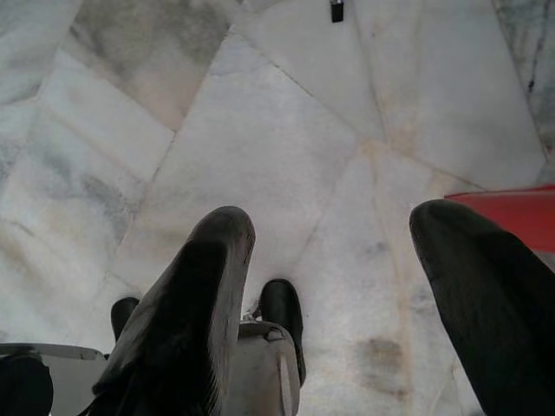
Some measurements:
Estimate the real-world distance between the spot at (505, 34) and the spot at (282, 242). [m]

Approximately 0.550 m

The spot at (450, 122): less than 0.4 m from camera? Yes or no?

No

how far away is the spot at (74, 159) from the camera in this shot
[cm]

Approximately 69.1 cm

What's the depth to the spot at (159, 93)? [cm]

Approximately 67.5 cm

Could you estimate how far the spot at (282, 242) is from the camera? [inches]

Approximately 25.4 in

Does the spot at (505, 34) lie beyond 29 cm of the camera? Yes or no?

Yes

